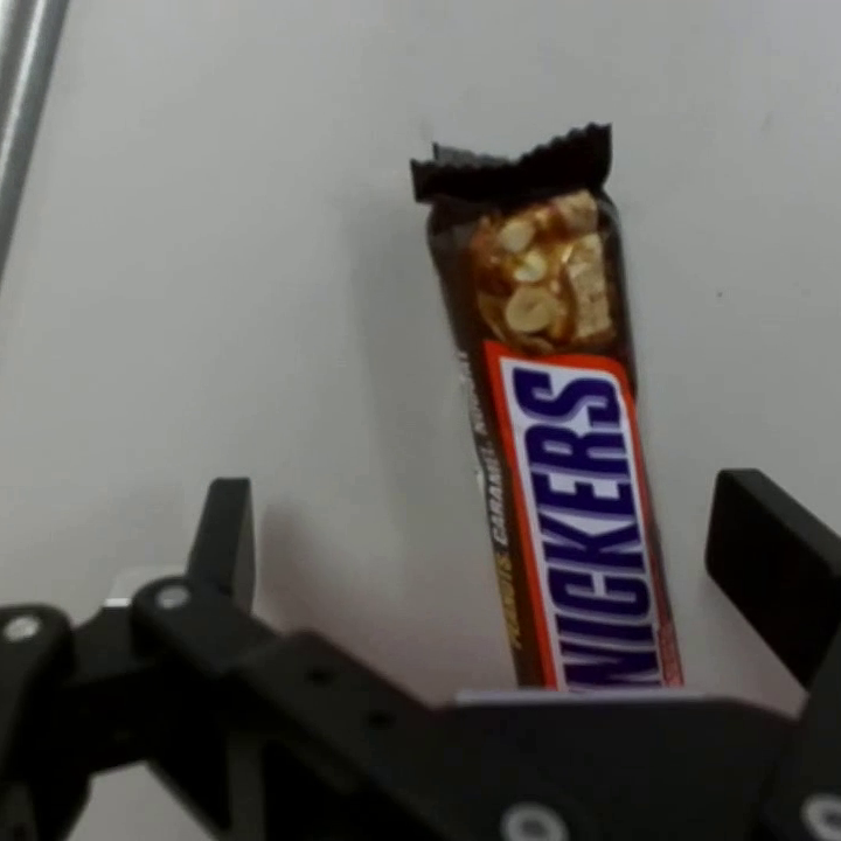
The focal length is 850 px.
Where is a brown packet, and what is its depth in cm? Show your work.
Position in the image: (523, 220)
Opposite edges: (472, 426), (633, 405)
Size in pixels = √((633 - 472)² + (426 - 405)²) = 162 px
Actual size ≈ 2.8 cm
Depth = focal length · actual size / size in pixels = 850 · 2.8 / 162 = 14.7 cm
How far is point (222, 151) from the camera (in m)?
0.159
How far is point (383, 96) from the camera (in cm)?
15.6
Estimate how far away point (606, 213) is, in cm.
14.1
